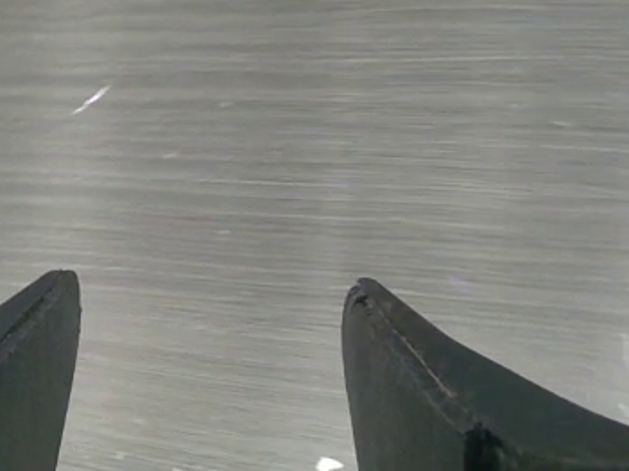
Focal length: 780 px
So how far away from us is pixel (491, 17) in this picture in cm?
around 39.6 centimetres
So how far away from us is pixel (588, 43) in this picture in cm?
around 38.6 centimetres
So how far away from us is pixel (586, 298) in this picture in cm?
around 38.1 centimetres
So how far away from us is pixel (36, 411) in this picture in cm?
around 11.5 centimetres
So how far away from us is pixel (104, 299) in this picture in cm?
around 43.3 centimetres
So how far away from us is pixel (185, 466) in this picture in cm?
around 41.8 centimetres
Could you estimate how far pixel (520, 305) is from the camera in cm?
around 38.7 centimetres
Pixel (491, 17) to pixel (185, 466), how far in cm?
around 28.3 centimetres
